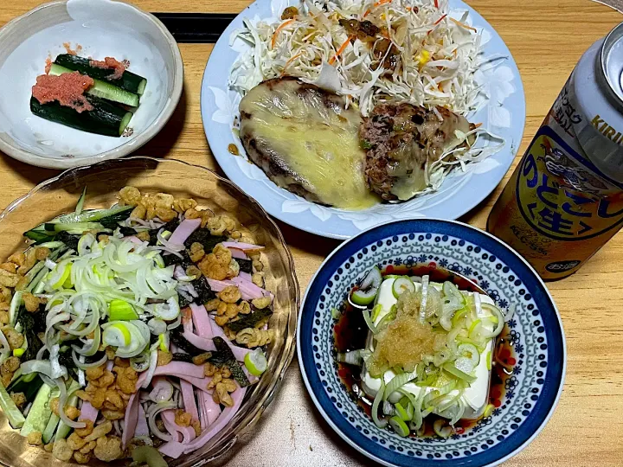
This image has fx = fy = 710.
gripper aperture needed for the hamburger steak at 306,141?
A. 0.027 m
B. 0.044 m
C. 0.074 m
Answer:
C. 0.074 m
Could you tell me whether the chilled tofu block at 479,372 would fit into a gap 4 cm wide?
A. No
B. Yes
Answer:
A. No
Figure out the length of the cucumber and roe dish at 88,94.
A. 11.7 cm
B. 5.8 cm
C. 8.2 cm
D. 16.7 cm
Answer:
C. 8.2 cm
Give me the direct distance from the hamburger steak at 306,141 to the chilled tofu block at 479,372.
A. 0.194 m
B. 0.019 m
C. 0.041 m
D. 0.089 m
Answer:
A. 0.194 m
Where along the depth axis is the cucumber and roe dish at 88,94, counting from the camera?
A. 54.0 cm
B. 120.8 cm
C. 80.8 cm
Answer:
A. 54.0 cm
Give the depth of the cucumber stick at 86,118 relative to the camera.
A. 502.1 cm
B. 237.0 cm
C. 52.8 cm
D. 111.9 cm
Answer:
C. 52.8 cm
